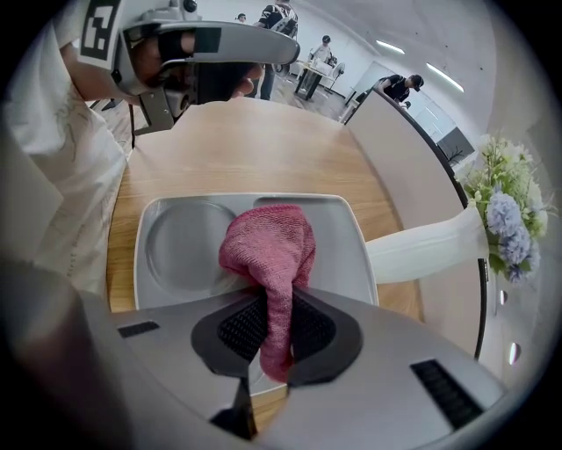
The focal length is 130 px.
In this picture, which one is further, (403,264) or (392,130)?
(392,130)

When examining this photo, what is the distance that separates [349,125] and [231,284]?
0.808 m

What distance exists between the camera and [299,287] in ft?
0.313

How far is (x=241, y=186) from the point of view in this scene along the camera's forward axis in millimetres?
234

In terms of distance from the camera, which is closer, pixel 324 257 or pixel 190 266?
pixel 190 266

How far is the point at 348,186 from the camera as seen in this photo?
351mm

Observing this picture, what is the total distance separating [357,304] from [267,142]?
351mm

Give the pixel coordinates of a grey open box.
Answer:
(150, 291)

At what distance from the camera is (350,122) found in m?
0.538

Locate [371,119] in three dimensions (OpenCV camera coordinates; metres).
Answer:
(0.396, -0.457, 0.440)

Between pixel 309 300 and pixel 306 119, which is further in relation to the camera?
pixel 306 119

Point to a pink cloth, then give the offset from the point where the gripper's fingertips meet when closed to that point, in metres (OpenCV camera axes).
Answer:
[269, 256], offset (-0.003, -0.027, -0.009)

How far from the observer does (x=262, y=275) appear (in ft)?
0.293

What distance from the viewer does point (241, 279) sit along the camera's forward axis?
0.367ft

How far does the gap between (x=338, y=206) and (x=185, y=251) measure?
190 mm

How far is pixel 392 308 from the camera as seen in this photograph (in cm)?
25.3

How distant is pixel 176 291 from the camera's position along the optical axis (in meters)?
0.084

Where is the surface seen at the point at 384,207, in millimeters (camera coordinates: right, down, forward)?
(350, -48, 391)

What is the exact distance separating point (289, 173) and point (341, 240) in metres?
0.193
